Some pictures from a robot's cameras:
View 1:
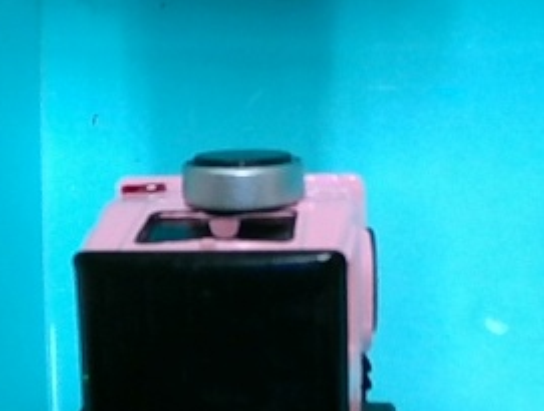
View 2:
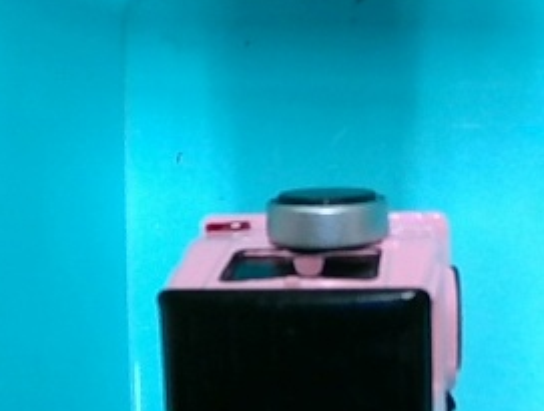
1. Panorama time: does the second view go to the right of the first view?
no
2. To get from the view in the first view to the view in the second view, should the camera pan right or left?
left
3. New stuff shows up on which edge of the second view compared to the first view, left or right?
left
